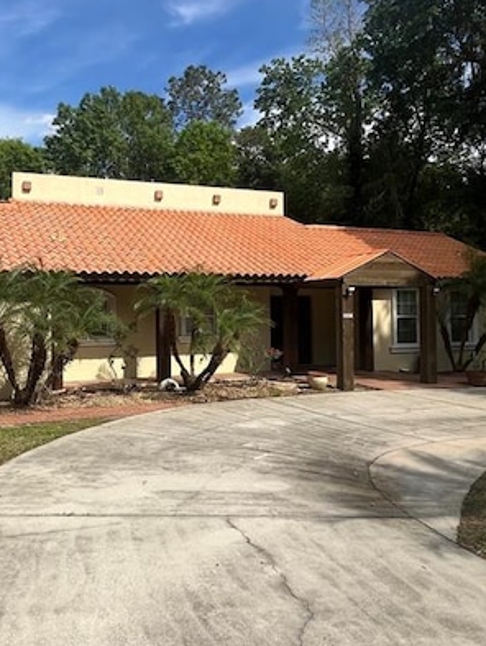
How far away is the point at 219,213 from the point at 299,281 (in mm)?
5219

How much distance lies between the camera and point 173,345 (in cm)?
1426

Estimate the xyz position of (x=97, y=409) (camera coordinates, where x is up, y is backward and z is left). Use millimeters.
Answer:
(-1620, -12025, 2766)

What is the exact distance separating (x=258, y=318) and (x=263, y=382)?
229cm

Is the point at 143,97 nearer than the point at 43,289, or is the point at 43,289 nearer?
the point at 43,289

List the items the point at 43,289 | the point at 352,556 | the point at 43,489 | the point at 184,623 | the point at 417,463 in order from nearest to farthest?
the point at 184,623
the point at 352,556
the point at 43,489
the point at 417,463
the point at 43,289

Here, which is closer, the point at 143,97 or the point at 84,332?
the point at 84,332

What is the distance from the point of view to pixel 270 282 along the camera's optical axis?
16.5m

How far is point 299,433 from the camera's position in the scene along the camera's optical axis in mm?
9864

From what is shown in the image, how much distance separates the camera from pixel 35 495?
6347 mm

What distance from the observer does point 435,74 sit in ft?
92.7

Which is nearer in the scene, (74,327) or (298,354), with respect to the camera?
(74,327)

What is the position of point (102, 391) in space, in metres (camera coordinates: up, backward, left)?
(-1.46, -13.75, 3.06)

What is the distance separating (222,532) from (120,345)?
376 inches

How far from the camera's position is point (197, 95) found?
2089 inches

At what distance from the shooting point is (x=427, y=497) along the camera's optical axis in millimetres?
6890

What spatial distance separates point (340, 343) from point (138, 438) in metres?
7.05

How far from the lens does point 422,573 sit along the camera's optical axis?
4981mm

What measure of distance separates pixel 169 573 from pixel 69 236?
39.7ft

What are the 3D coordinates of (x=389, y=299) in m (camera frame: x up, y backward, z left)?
(0.69, -18.89, -3.97)

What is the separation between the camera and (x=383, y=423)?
431 inches

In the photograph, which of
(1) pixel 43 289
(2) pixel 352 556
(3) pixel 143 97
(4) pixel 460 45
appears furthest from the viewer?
(3) pixel 143 97

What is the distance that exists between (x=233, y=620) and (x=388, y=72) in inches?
1123
